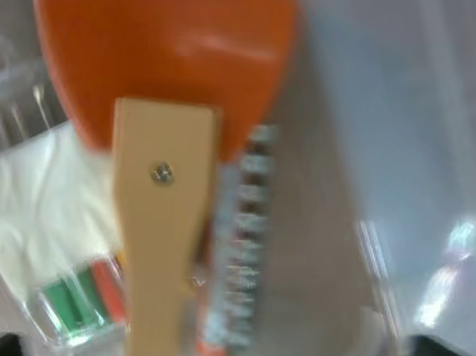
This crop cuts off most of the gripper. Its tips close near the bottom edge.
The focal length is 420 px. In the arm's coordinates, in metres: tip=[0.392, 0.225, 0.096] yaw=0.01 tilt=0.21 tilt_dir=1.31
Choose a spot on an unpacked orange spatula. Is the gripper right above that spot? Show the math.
Unpacked orange spatula: pixel (166, 44)
Going straight down, the gripper lands at: (203, 264)
Error right in the image ≈ -0.013 m
Error up in the image ≈ 0.078 m
Image right, in the arm's axes = (cos(yaw), sin(yaw)) = (cos(0.01), sin(0.01)) = (1.000, 0.010)
Image up, in the arm's axes = (-sin(yaw), cos(yaw)) = (-0.010, 1.000)
Move = error right × image right + error up × image up = -0.013 × (1.000, 0.010) + 0.078 × (-0.010, 1.000) = (-0.014, 0.078) m
Target = tip + move = (0.392, 0.225) + (-0.014, 0.078) = (0.378, 0.303) m
Length of the move = √((-0.014)² + 0.078²) = 0.079 m
Lined up (within 0.02 m)? 0.079 ≥ 0.02, so no
